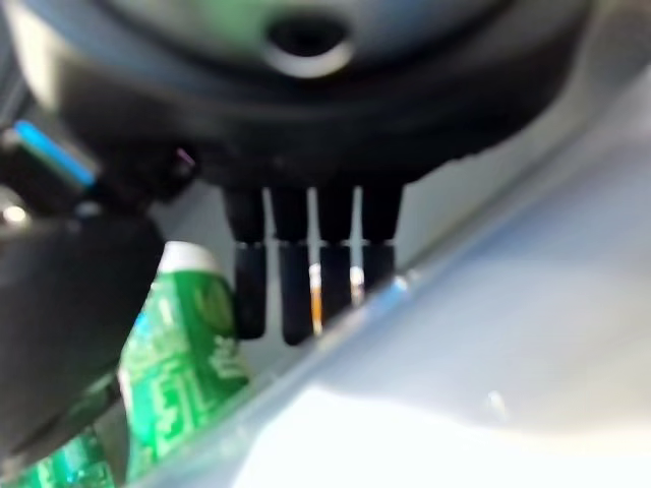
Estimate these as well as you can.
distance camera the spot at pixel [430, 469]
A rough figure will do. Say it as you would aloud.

Six centimetres

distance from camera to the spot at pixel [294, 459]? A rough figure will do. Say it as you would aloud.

Seven centimetres

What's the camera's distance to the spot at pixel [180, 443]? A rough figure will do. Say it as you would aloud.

Eight centimetres

